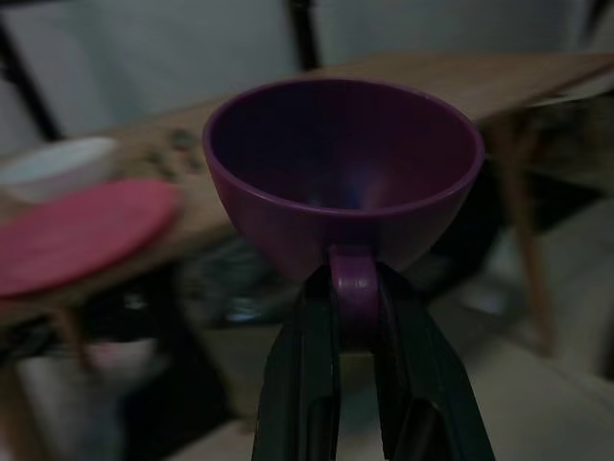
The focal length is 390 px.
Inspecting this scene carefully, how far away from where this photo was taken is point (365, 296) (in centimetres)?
9.0

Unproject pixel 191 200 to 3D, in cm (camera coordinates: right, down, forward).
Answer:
(-14.3, -3.2, 47.5)

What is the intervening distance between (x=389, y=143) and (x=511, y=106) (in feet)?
1.640

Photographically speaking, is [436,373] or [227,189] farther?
[227,189]

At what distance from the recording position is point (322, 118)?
0.552 ft

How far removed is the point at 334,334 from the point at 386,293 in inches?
0.75

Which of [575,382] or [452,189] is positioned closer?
[452,189]

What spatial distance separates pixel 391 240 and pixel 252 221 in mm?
40

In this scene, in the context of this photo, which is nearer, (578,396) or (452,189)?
(452,189)

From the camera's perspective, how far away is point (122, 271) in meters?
0.389

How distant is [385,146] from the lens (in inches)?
6.39

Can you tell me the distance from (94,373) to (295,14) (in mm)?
1031

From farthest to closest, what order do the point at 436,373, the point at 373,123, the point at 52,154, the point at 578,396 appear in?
the point at 578,396, the point at 52,154, the point at 373,123, the point at 436,373

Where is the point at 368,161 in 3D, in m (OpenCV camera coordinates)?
(0.026, -0.028, 0.170)

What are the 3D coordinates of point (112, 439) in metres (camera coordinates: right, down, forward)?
(-0.441, 0.480, 0.870)

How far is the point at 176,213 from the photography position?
440 mm

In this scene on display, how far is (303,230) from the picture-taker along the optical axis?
0.105m

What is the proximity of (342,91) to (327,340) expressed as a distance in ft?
0.381

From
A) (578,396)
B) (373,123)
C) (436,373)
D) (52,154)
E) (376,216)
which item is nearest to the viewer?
(436,373)

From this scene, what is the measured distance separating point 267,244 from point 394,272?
0.039 m

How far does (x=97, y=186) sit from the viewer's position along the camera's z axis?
49.4 centimetres

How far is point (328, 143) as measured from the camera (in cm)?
17.2

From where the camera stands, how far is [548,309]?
0.866 m
